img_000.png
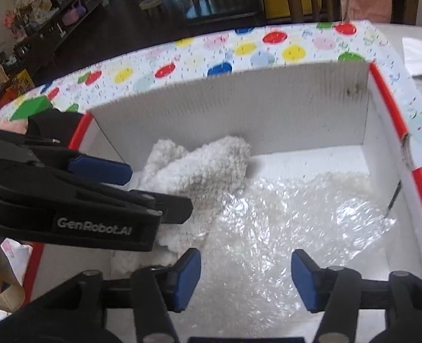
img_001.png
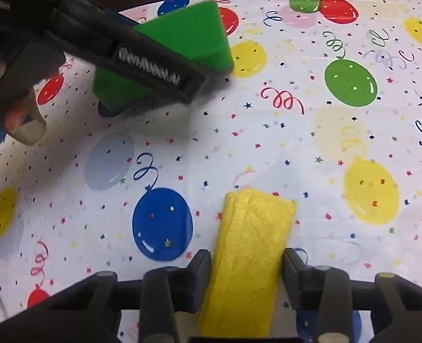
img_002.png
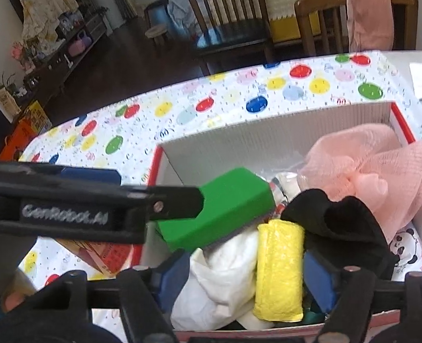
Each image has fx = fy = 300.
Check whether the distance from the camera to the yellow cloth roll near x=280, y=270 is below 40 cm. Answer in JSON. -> {"result": true}
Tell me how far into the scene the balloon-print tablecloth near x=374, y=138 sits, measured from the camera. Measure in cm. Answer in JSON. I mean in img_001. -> {"result_cm": 19.1}
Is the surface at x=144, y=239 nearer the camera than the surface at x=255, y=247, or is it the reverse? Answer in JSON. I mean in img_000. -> {"result": "surface at x=144, y=239"}
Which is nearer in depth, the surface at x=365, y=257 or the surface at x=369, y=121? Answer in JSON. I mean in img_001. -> {"result": "surface at x=365, y=257"}
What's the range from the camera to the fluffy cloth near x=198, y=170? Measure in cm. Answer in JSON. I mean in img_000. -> {"result_cm": 26.5}
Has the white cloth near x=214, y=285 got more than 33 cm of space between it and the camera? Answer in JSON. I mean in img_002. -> {"result": false}
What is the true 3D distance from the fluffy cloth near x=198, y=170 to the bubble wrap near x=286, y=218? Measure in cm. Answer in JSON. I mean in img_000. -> {"result_cm": 8.8}
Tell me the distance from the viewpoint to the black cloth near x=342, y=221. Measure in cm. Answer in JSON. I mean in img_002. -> {"result_cm": 21.8}
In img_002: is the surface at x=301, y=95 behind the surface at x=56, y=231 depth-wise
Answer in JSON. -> {"result": true}
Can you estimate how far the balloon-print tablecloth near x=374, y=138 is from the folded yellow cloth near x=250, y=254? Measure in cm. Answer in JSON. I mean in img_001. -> {"result_cm": 13.0}
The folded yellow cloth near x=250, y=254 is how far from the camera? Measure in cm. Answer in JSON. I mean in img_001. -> {"result_cm": 13.5}
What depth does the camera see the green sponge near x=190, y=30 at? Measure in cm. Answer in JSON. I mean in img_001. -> {"result_cm": 20.3}
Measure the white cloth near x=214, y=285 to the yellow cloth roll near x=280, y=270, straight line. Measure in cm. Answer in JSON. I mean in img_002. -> {"result_cm": 5.6}
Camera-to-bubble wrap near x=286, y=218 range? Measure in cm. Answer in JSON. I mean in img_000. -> {"result_cm": 25.3}
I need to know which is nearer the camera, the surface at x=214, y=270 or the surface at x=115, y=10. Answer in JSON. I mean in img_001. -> {"result": "surface at x=214, y=270"}
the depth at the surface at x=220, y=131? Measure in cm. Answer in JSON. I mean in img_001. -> {"result_cm": 21.9}
